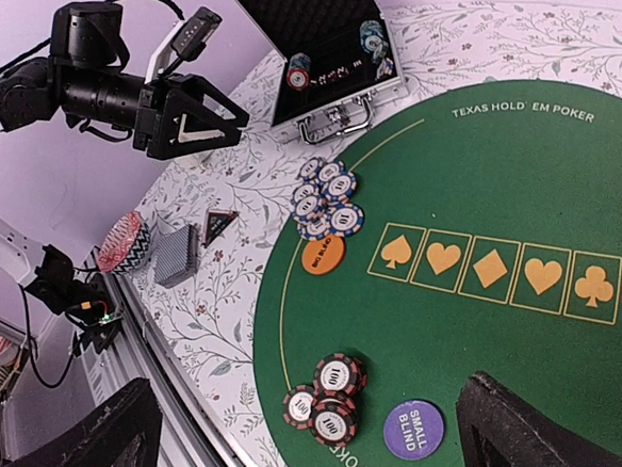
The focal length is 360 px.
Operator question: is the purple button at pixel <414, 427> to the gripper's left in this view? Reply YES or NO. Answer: NO
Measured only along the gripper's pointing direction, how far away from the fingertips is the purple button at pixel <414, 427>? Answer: 77 millimeters
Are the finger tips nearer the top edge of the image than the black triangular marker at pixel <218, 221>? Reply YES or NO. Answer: NO
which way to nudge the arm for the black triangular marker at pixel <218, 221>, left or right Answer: left
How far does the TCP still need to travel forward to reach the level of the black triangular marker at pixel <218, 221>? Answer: 389 millimeters
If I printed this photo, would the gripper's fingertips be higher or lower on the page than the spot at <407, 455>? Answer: higher
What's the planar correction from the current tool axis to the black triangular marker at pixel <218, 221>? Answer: left 119 millimeters / down 135 millimeters
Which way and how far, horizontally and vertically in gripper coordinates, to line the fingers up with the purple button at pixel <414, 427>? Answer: right 81 millimeters / down 152 millimeters
